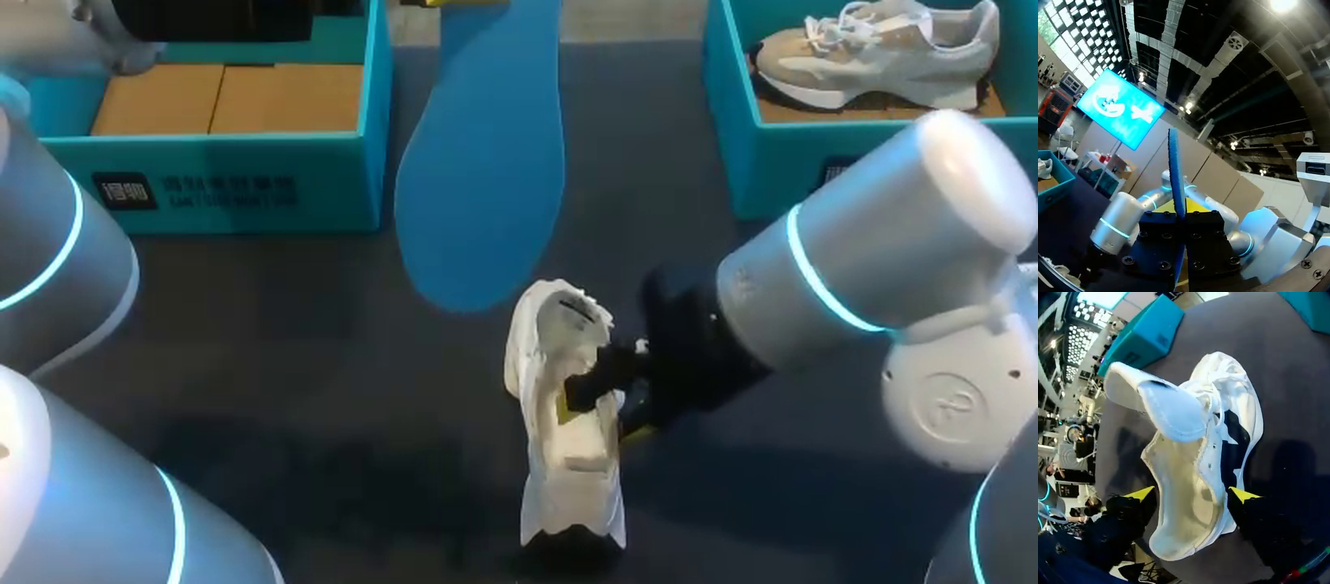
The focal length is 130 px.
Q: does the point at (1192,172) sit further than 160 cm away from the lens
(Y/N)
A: Y
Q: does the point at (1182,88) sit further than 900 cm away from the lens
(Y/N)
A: N
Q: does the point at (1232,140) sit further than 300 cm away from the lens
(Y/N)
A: Y
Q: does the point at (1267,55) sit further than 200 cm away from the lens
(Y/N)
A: Y
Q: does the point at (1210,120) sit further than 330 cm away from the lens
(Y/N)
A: Y
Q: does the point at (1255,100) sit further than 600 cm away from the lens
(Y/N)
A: N
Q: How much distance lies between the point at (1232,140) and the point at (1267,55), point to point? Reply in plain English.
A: Close to 541 cm.
